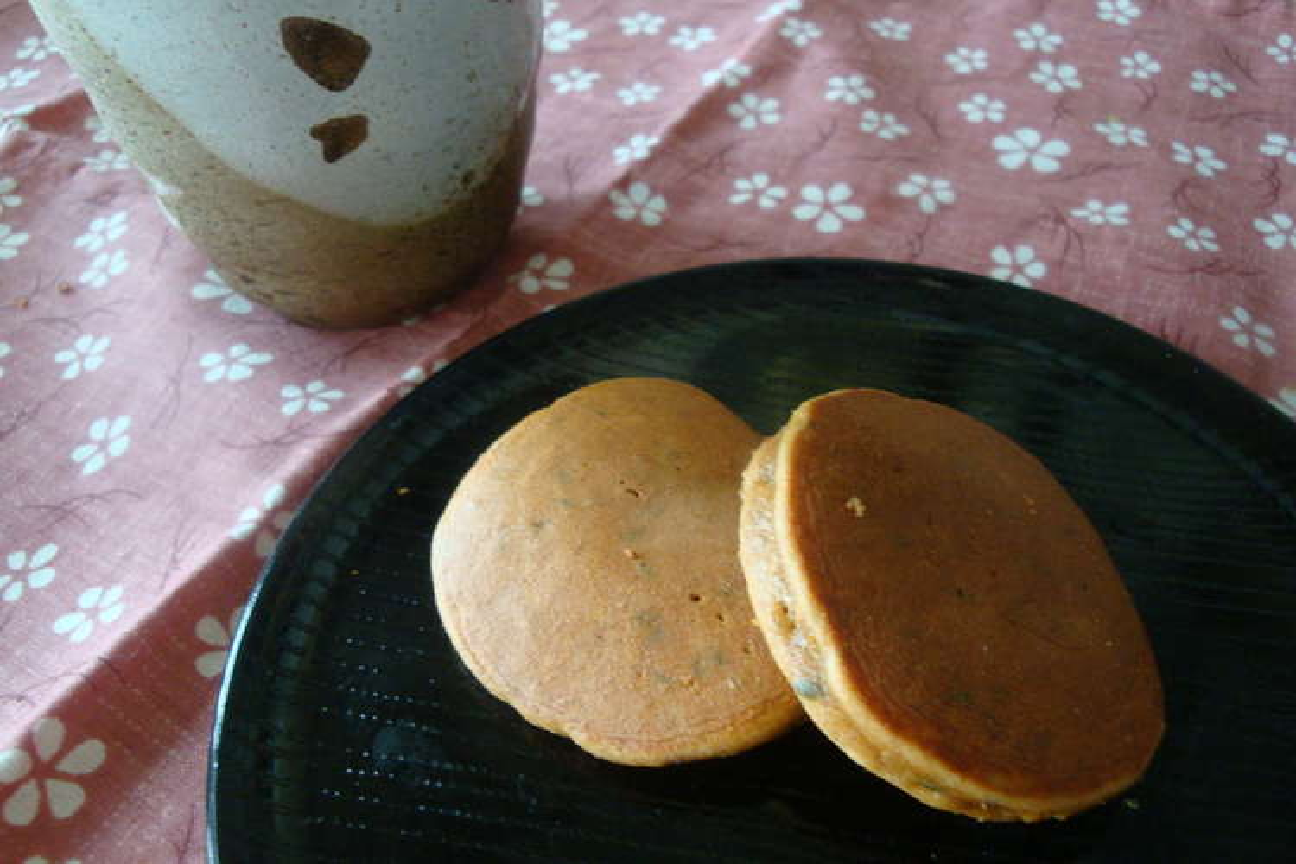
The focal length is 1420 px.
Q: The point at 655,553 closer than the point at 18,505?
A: Yep
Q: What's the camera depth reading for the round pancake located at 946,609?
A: 23.8 centimetres
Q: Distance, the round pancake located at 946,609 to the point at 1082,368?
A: 9.3 centimetres
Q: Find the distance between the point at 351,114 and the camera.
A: 28.1 centimetres
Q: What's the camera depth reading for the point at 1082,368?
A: 30.7 centimetres
